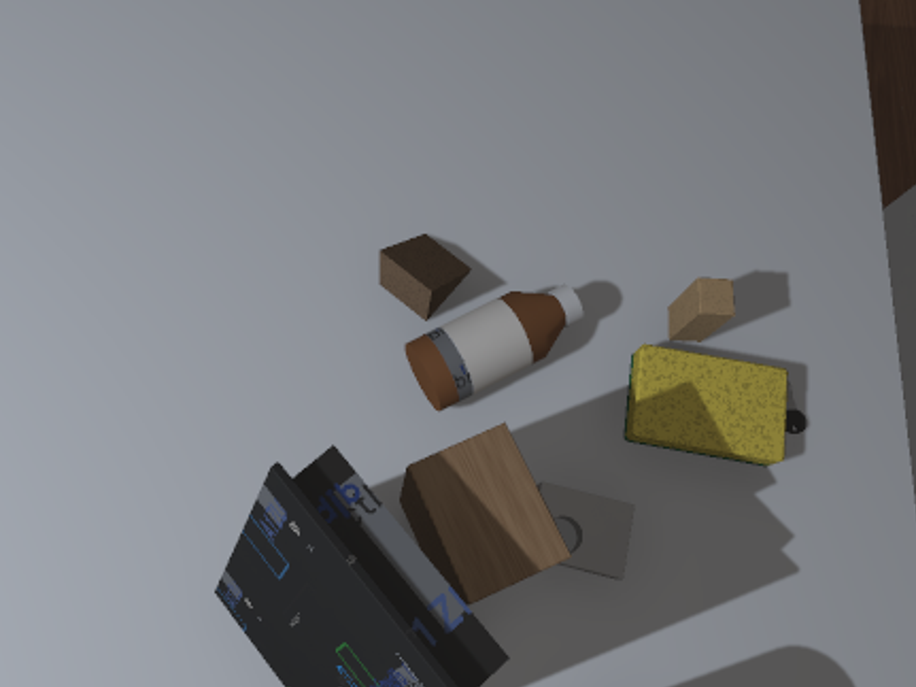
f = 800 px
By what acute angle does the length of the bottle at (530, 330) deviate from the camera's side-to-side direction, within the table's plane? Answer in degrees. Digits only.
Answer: 29
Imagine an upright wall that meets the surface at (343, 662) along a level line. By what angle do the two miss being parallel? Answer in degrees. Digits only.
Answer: 21
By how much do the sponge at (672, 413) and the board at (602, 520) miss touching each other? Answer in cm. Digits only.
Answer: 5
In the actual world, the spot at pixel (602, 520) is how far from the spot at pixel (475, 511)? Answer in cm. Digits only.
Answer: 19
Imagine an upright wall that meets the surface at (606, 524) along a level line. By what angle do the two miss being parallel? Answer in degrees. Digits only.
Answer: 90
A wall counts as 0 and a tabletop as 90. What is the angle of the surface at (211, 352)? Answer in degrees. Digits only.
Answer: 90
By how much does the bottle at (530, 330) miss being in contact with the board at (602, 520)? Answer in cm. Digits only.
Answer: 8
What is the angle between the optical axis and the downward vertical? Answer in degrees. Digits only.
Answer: 18
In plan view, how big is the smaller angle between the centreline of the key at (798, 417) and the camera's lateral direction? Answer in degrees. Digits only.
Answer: 87
